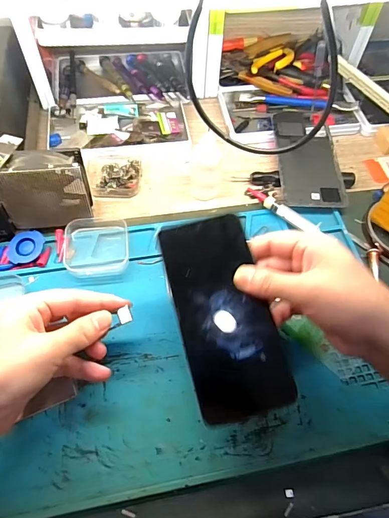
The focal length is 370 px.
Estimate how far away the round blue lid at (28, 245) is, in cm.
37.5
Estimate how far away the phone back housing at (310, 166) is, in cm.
45.8
